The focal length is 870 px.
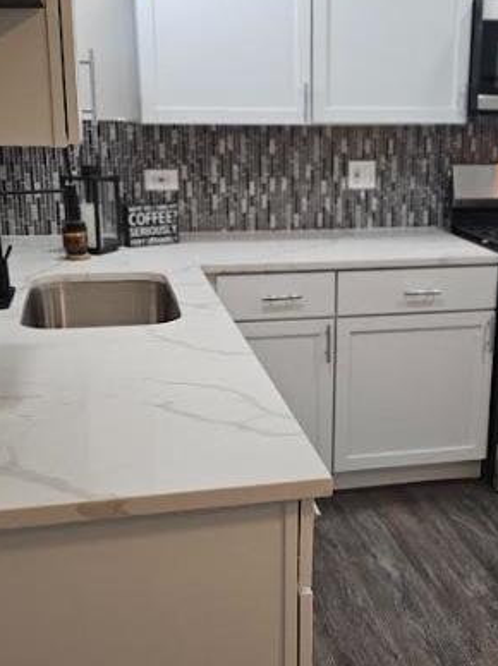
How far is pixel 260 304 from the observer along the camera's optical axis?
3.00 m

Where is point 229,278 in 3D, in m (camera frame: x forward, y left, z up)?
(2.96, 0.06, 0.18)

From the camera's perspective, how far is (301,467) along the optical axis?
1298 mm

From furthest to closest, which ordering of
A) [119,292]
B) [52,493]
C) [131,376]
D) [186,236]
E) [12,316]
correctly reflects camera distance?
[186,236] → [119,292] → [12,316] → [131,376] → [52,493]

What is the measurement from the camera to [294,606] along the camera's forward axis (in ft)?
4.41

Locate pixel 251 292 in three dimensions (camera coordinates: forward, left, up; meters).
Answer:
(2.98, -0.01, 0.14)

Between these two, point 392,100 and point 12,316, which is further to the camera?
point 392,100

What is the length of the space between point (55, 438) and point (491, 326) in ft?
6.80

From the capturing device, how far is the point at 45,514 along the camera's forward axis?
121cm

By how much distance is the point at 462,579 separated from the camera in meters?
2.65

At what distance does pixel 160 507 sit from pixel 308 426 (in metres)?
1.93

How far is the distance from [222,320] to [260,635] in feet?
3.15

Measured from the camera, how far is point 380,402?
3.15 m

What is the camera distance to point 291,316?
3.02 m

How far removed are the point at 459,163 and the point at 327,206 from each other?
58 cm

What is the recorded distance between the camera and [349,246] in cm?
321

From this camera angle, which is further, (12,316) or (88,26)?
(88,26)

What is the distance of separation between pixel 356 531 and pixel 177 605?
1.76 metres

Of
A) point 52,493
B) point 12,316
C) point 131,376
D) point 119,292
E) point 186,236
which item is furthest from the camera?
point 186,236

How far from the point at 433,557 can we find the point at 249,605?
1612mm

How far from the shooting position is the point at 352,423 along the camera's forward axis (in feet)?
10.3

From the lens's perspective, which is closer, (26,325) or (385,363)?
(26,325)

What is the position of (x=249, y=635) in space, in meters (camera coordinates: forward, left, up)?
(1.34, 0.00, -0.46)
